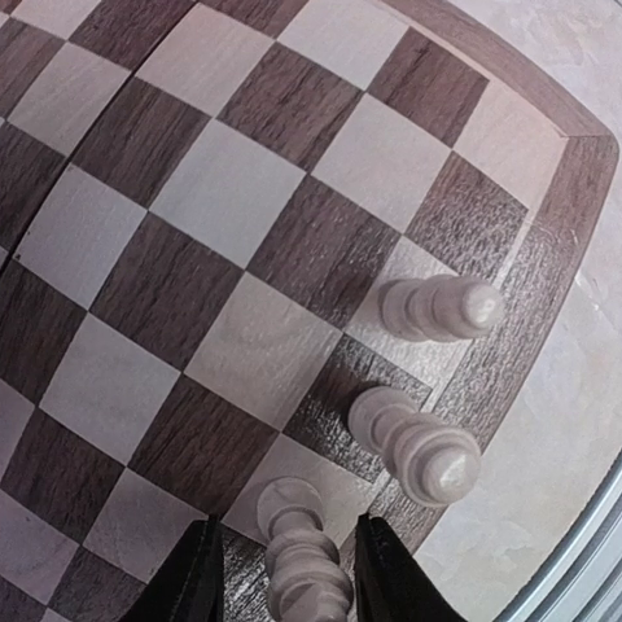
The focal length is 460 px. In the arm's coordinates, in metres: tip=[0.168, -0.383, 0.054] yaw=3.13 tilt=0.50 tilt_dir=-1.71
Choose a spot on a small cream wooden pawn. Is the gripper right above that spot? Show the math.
Small cream wooden pawn: at (311, 590)
Spot straight below the gripper: (288, 538)
Offset right in the picture ≈ 0.002 m
Offset up in the picture ≈ 0.002 m
Picture right, in the arm's axes = (cos(yaw), sin(yaw)) = (cos(3.13), sin(3.13)) = (-1.000, 0.012)
Picture up, in the arm's axes = (-sin(yaw), cos(yaw)) = (-0.012, -1.000)
Move = offset right × picture right + offset up × picture up = 0.002 × (-1.000, 0.012) + 0.002 × (-0.012, -1.000) = (-0.002, -0.002) m
Target = tip + move = (0.168, -0.383) + (-0.002, -0.002) = (0.166, -0.385) m
Distance to move = √((-0.002)² + (-0.002)²) = 0.003 m
Lined up (within 0.02 m)? 0.003 < 0.02, so yes
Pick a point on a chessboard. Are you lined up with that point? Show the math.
Chessboard: at (144, 219)
Spot straight below the gripper: (288, 538)
Offset right in the picture ≈ -0.035 m
Offset up in the picture ≈ 0.077 m
Picture right, in the arm's axes = (cos(yaw), sin(yaw)) = (cos(3.13), sin(3.13)) = (-1.000, 0.012)
Picture up, in the arm's axes = (-sin(yaw), cos(yaw)) = (-0.012, -1.000)
Move = offset right × picture right + offset up × picture up = -0.035 × (-1.000, 0.012) + 0.077 × (-0.012, -1.000) = (0.034, -0.077) m
Target = tip + move = (0.168, -0.383) + (0.034, -0.077) = (0.202, -0.460) m
Distance to move = √(0.034² + (-0.077)²) = 0.084 m
Lined up (within 0.02 m)? 0.084 ≥ 0.02, so no
